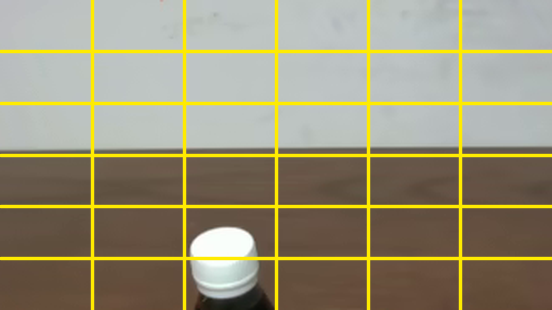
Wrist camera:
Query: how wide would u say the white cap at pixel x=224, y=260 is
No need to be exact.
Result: It's about 3cm across.
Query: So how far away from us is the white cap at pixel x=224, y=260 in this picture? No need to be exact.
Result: Estimated at 24cm.
